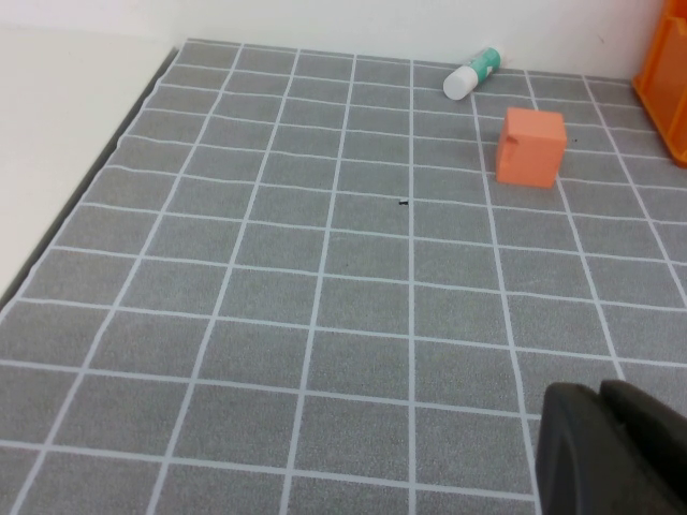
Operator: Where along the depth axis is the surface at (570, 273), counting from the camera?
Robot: 0.361 meters.
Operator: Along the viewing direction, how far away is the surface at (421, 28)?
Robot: It's roughly 0.548 meters from the lens.
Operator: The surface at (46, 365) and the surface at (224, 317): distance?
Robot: Approximately 0.082 meters.
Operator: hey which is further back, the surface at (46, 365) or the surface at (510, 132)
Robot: My answer is the surface at (510, 132).
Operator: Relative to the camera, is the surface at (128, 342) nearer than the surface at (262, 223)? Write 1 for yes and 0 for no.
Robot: 1
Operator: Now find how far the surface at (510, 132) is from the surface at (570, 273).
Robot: approx 0.101 meters
